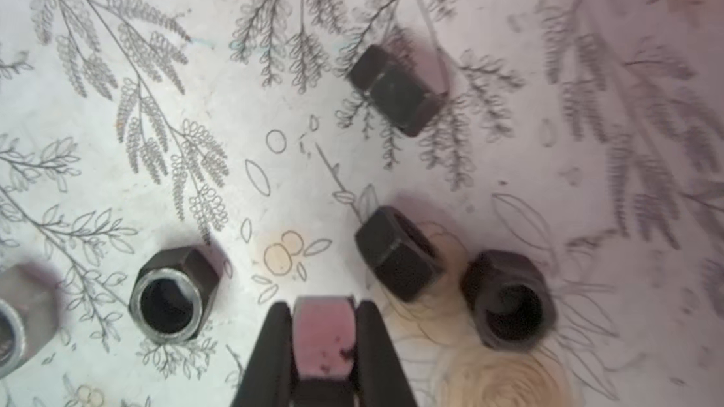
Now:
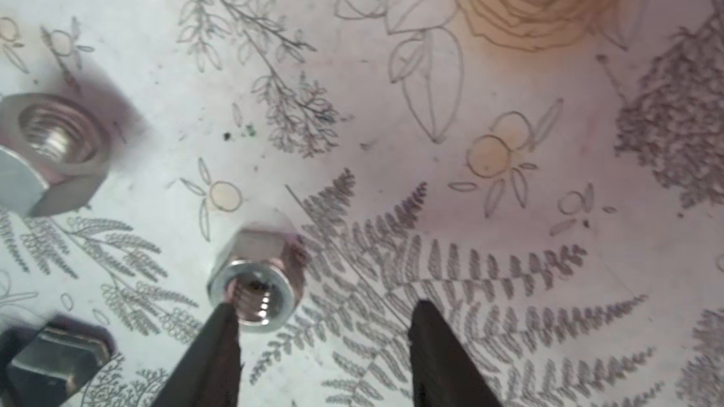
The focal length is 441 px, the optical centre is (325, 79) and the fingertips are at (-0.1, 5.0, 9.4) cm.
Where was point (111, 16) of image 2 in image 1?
[176, 400]
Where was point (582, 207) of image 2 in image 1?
out of view
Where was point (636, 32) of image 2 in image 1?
out of view
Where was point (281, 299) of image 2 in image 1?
out of view
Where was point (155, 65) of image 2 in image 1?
out of view
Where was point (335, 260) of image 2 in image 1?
out of view
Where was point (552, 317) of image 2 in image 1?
out of view
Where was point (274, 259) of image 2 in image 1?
out of view
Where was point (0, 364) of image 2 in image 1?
out of view
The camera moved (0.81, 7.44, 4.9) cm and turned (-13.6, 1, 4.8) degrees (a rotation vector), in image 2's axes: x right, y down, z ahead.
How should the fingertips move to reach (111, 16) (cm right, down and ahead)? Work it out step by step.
Same point in image 1: (176, 400)
Lens distortion: small, but non-square pixels can throw off triangulation
Depth ≈ 10.1 cm
Right of the camera = (x - centre x) * depth / focal length = (111 - 325) * 10.1 / 441 = -4.9 cm
Down from the camera = (y - centre y) * depth / focal length = (16 - 79) * 10.1 / 441 = -1.4 cm
Offset = (right, down, depth) - fingertips = (-4.9, -1.4, 10.1) - (-0.1, 5.0, 9.4) = (-4.8, -6.4, 0.7) cm
Between the fingers? no
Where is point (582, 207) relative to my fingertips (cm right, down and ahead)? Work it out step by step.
Same point in image 1: out of view, so can't triangulate
Depth ≈ 11.0 cm
Right of the camera ≈ 6.4 cm
Down from the camera ≈ 3.0 cm
Offset = (right, down, depth) - fingertips = (6.4, 3.0, 11.0) - (-0.1, 5.0, 9.4) = (6.5, -2.0, 1.6) cm
Between the fingers? no
